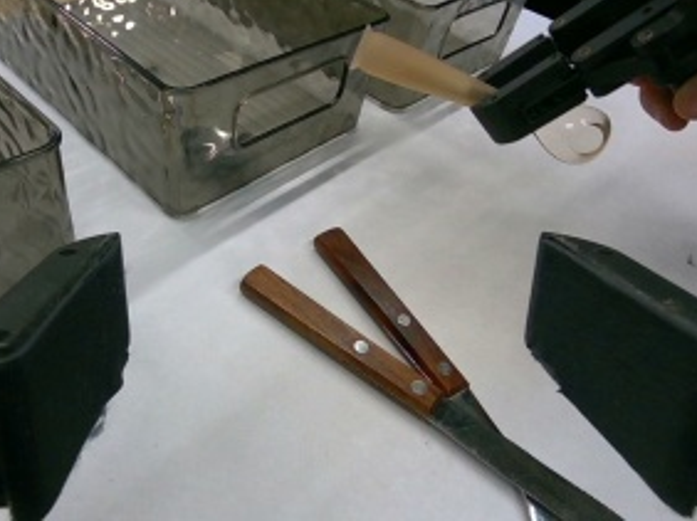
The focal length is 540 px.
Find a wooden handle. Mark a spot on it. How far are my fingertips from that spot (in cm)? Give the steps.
Where the fingertips would meet: at (332, 260), depth ≈ 11.4 cm
Wooden handle: at (265, 290), depth ≈ 24.0 cm
Ahead = object depth - fingertip depth = 24.0 - 11.4 = 12.6 cm
Right of the fingertips ≈ -1.9 cm
Down from the fingertips ≈ 2.1 cm
Distance = √(ahead² + right² + down²) = √(12.6² + (-1.9)² + 2.1²) = 12.9 cm
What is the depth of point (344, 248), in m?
0.266
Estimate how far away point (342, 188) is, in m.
0.311
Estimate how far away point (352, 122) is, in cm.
34.5
